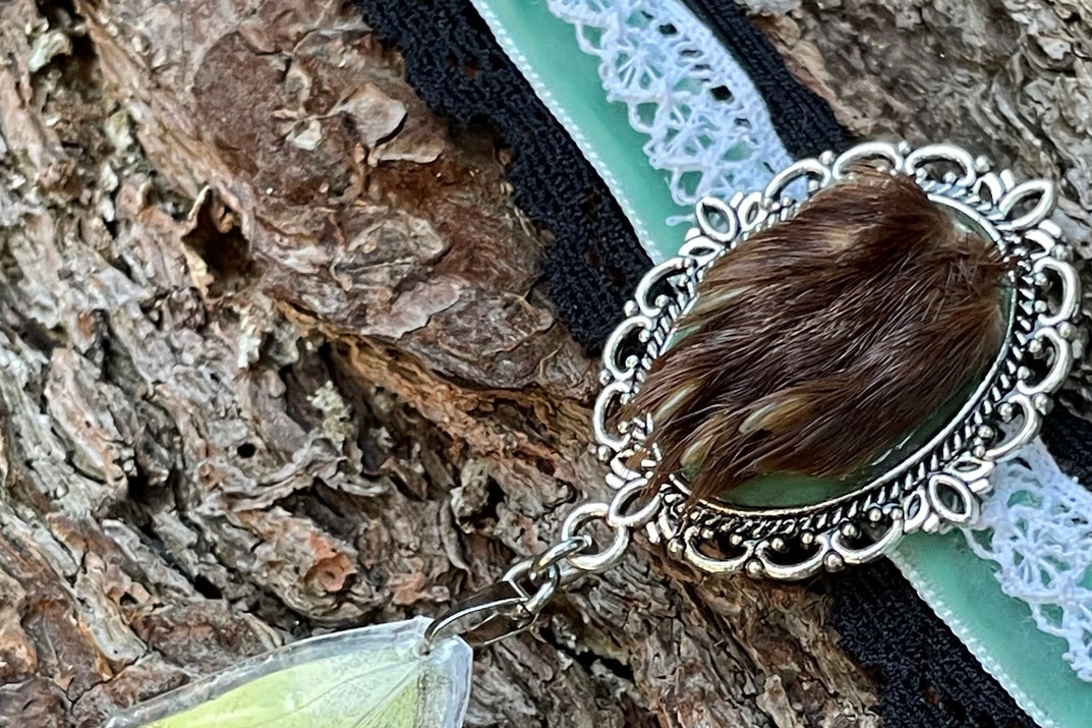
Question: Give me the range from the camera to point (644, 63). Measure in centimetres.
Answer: 19.1 centimetres.

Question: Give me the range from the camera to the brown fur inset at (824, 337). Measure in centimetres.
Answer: 18.0 centimetres.

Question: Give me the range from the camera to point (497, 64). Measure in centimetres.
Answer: 19.6 centimetres.

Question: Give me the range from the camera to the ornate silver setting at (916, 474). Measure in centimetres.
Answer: 18.4 centimetres.

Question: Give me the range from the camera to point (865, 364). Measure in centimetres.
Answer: 17.9 centimetres.

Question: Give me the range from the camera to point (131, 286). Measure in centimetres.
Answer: 20.9 centimetres.

